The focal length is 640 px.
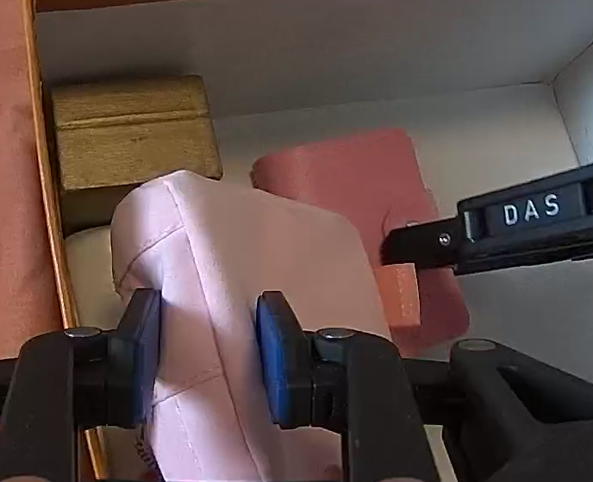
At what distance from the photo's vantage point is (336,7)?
23.4 centimetres

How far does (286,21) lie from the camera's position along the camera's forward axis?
0.234 meters

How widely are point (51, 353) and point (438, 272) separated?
18.8 centimetres

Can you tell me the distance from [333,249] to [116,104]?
0.328ft

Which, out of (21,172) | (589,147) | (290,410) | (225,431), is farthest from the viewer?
(589,147)

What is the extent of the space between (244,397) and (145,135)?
0.411 feet

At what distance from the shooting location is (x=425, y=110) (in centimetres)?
33.8

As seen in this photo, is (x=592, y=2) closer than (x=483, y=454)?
No

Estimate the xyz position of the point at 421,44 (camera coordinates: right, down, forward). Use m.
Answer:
(0.058, -0.088, 0.281)

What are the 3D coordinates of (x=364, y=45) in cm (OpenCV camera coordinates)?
(3.0, -8.3, 26.7)

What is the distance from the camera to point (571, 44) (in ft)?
1.063

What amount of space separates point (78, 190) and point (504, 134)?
24.1 cm

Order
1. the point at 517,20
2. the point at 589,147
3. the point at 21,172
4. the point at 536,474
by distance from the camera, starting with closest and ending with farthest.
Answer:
the point at 536,474
the point at 21,172
the point at 517,20
the point at 589,147

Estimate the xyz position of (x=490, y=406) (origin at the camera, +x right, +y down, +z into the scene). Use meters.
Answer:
(0.027, 0.023, 0.083)

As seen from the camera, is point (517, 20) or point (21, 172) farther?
point (517, 20)

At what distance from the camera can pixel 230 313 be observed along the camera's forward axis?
142 millimetres

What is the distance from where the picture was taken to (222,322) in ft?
0.462

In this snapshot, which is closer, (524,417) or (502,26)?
(524,417)

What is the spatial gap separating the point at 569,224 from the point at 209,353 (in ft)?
0.368

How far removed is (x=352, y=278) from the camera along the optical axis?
193mm

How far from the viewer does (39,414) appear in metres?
0.077

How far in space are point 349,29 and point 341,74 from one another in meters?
0.039

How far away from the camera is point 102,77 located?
0.758ft
